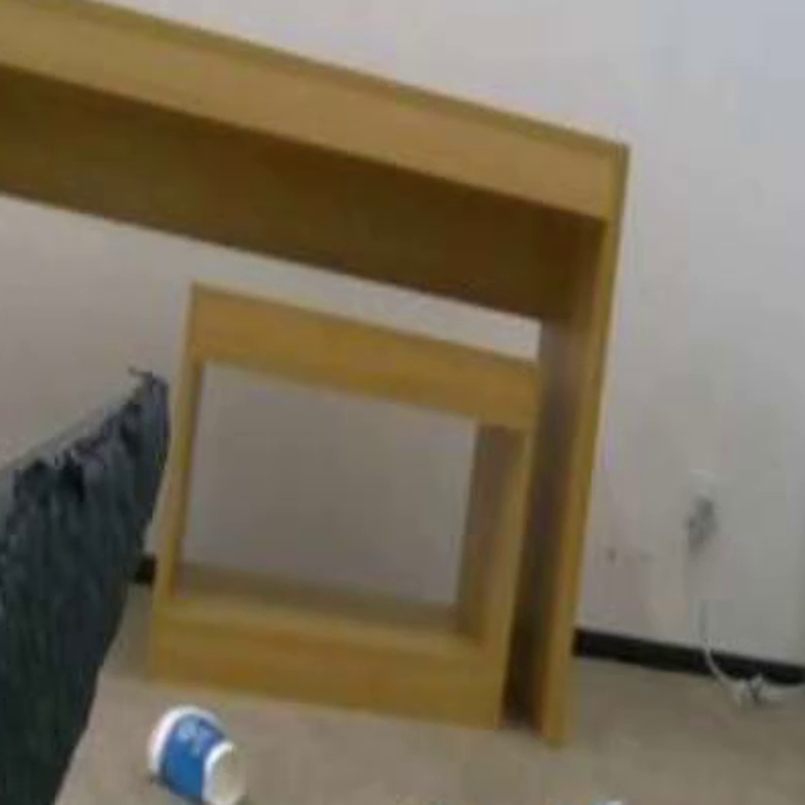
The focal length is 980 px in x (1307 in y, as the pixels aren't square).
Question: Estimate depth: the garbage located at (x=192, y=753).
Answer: approx. 121.2 cm

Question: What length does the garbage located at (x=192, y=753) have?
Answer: approx. 13.3 cm

